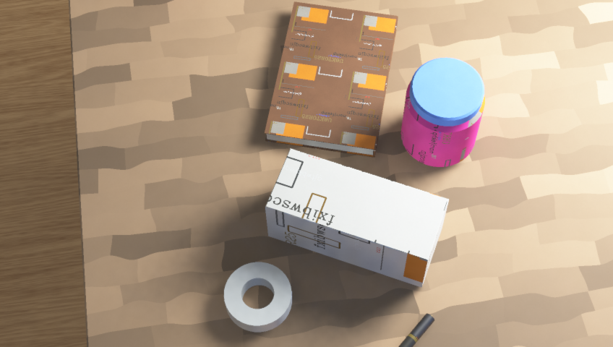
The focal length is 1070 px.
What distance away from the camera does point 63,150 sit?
220.9 centimetres

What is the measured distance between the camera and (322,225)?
100.6 cm

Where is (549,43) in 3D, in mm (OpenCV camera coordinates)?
(268, -143, 1180)

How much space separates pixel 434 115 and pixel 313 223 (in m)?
0.157

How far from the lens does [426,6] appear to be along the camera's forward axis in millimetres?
1205

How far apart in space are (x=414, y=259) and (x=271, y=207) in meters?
0.144

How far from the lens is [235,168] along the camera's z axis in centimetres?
111.3

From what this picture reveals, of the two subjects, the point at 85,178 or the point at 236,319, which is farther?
the point at 85,178

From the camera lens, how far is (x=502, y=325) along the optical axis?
40.57 inches

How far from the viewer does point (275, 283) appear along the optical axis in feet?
3.390

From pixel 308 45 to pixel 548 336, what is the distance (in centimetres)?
40.0

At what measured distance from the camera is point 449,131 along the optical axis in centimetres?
104.0

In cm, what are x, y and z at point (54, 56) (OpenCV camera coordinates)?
(-54.7, -25.5, 231.7)

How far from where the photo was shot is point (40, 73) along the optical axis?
2.297 metres

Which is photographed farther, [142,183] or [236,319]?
[142,183]

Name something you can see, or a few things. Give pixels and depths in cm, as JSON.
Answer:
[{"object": "battery", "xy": [418, 331], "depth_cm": 101.8}]

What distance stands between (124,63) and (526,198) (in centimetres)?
45.8
